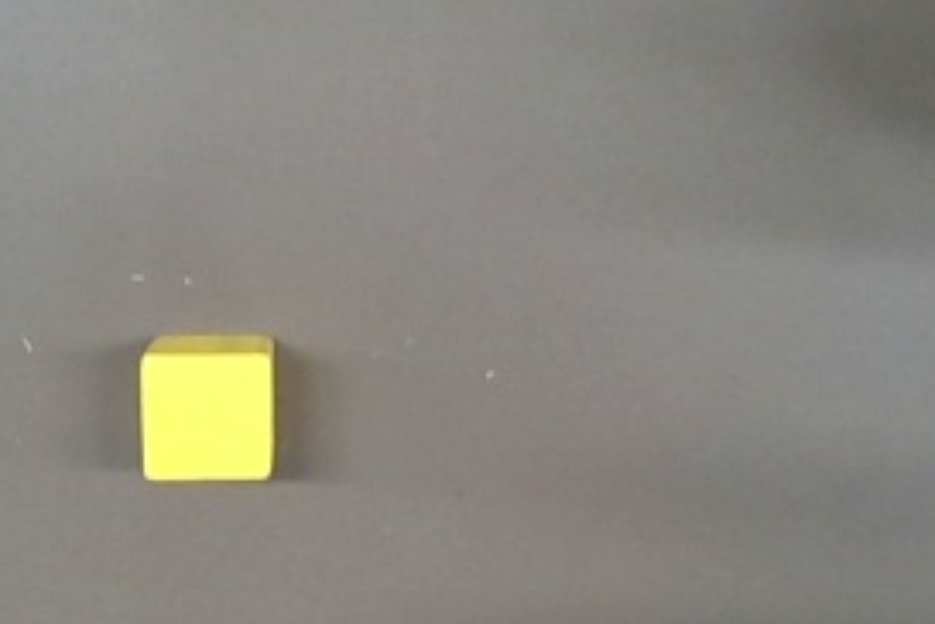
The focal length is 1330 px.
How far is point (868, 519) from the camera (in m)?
0.567
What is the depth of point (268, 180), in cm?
54.0
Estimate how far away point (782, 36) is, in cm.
52.9
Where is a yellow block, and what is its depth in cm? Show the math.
Position in the image: (210, 409)
Edge pixels: (208, 334), (208, 481)
Span in pixels = 481 - 334 = 147 px
Real span ≈ 5.7 cm
Depth = focal length · real span / span in pixels = 1330 · 5.7 / 147 = 51.6 cm
